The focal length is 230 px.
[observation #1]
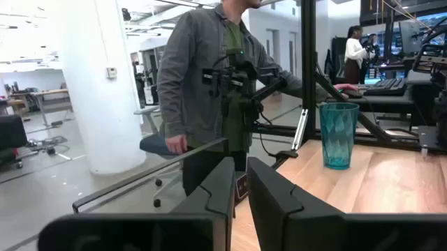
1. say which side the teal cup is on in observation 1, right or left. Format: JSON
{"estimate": "right"}
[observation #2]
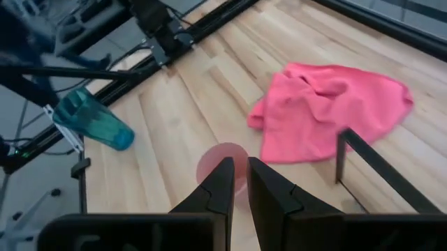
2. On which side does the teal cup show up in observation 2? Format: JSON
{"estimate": "left"}
